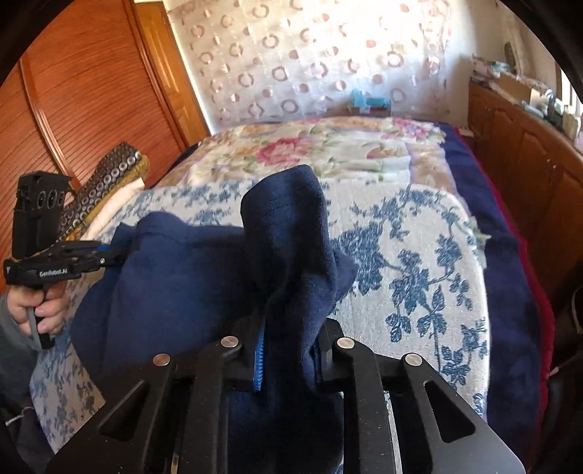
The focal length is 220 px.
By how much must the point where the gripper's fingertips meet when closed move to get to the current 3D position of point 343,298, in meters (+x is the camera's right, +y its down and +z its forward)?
(0.038, 0.002, 0.017)

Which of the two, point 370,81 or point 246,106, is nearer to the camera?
point 370,81

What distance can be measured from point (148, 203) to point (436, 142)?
1063mm

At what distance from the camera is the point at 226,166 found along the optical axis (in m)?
0.963

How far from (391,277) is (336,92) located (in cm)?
184.6

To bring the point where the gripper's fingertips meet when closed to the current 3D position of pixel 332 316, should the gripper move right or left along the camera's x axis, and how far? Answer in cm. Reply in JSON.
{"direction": "right", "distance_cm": 3.0}

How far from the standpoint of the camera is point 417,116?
4.483 feet

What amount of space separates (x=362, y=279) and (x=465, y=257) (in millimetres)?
88

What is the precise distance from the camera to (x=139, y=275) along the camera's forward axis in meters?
0.145

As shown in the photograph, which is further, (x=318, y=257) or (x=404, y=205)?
(x=404, y=205)

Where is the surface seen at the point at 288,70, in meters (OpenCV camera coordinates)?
(0.018, -1.388, 1.438)

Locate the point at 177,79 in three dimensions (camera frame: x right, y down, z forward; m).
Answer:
(-1.006, -1.517, 1.506)

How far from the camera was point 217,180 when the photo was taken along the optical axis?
88.5 cm

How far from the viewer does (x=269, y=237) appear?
0.364ft

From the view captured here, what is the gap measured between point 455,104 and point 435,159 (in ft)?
3.933

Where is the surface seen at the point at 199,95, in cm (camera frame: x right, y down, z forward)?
(-86.1, -145.6, 176.5)

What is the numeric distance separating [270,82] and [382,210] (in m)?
1.911

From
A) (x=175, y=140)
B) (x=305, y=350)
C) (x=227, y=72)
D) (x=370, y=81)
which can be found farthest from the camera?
(x=227, y=72)

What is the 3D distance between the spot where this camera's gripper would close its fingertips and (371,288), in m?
0.060

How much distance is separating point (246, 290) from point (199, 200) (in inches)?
7.21

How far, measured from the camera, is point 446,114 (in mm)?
1238

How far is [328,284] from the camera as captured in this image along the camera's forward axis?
99mm

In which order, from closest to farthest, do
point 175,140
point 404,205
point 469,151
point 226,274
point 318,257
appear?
point 318,257, point 226,274, point 404,205, point 469,151, point 175,140

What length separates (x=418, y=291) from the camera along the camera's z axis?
0.130m

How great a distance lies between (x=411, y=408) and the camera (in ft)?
0.150

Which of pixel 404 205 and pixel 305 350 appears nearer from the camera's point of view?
pixel 305 350

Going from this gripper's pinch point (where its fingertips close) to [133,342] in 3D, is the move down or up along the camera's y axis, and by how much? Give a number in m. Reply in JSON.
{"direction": "down", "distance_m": 0.031}
